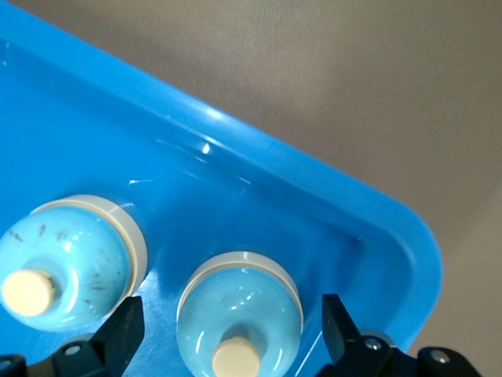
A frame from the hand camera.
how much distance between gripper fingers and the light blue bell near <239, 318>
~0.036 m

